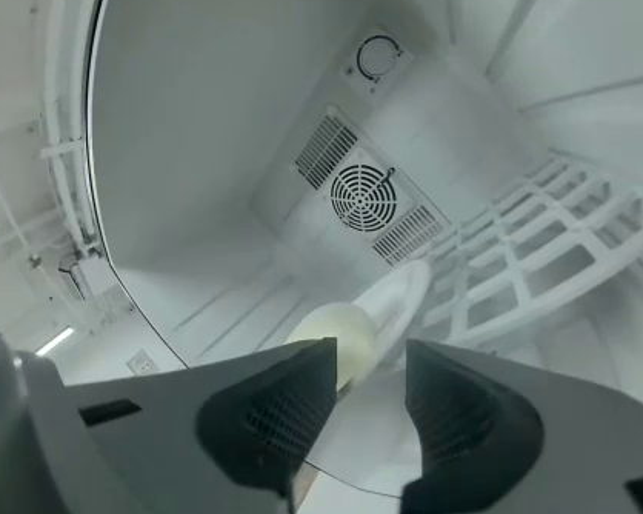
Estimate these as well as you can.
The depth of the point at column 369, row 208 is 251 mm.
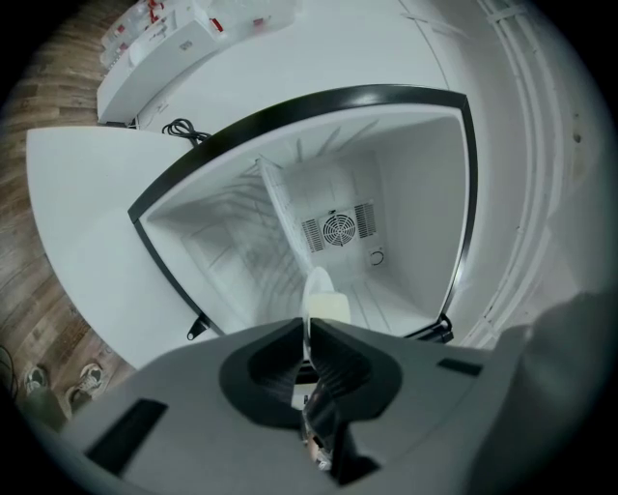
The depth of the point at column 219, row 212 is 293 mm.
